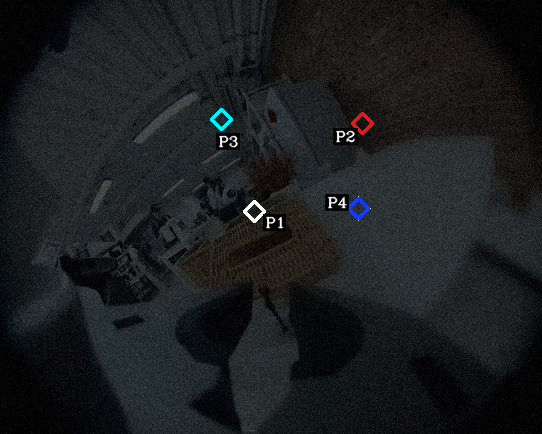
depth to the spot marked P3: 274.6 centimetres
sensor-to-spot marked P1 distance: 33.6 centimetres
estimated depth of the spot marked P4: 25.8 centimetres
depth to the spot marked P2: 83.9 centimetres
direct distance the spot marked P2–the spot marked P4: 118.3 centimetres
